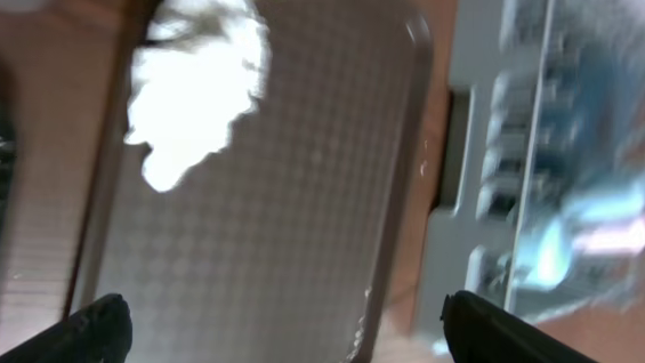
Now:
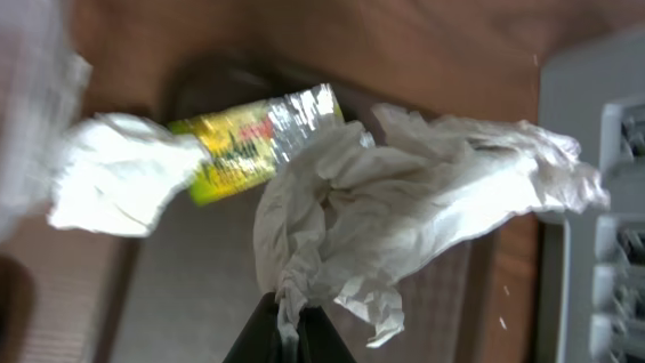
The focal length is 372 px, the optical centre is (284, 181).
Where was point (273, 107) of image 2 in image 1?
out of view
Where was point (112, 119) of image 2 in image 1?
out of view
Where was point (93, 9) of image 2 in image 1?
out of view
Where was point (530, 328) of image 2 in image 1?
[439, 174]
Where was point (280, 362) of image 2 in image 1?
on the gripper
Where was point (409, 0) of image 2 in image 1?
out of view
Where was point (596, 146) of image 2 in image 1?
[498, 22]
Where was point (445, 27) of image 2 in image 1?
out of view
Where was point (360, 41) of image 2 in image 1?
out of view
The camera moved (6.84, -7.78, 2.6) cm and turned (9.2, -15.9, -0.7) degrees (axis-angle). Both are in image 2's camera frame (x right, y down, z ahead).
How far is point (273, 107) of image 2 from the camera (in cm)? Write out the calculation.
Same point in image 1: out of view, so can't triangulate
Depth ≈ 26.2 cm
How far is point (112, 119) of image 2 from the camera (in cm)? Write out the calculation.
Same point in image 1: out of view, so can't triangulate
Depth ≈ 22.5 cm
